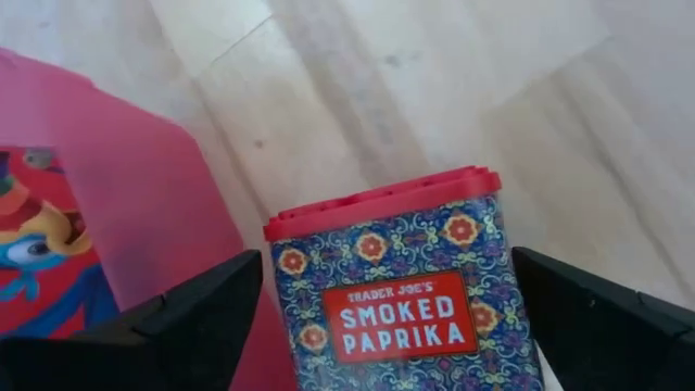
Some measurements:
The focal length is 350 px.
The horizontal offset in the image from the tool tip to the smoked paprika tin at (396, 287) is 0.2 centimetres right.
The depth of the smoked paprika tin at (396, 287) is 9.2 centimetres.
